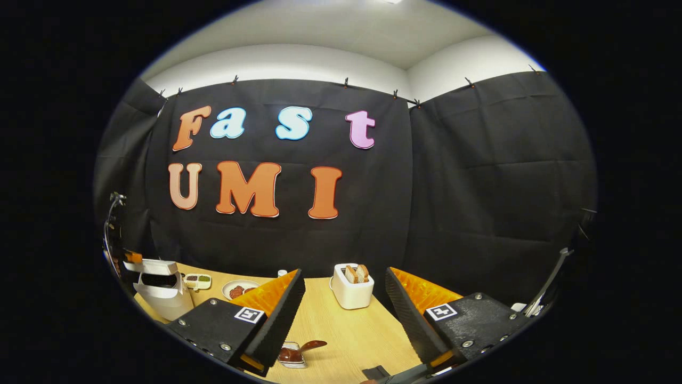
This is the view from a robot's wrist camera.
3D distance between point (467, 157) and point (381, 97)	76.1 cm
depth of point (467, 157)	70.8 cm
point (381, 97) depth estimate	102.6 cm
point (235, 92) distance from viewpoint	73.1 cm
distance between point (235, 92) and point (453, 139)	139.0 cm
